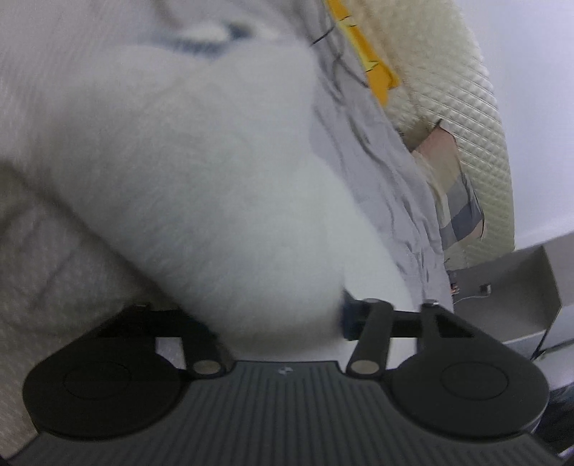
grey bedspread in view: Yep
